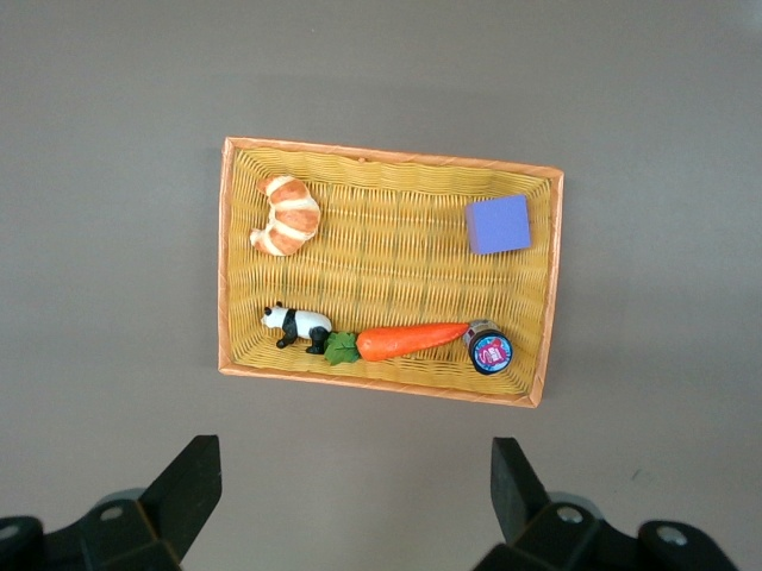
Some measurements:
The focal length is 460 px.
Would the gripper have to move left or right to meet the small bottle located at (489, 349)? Right, judging by the image.
How much further along its pointing direction must the tool tip go to reach the level of the small bottle located at (489, 349)? Round it. Approximately 14 inches.
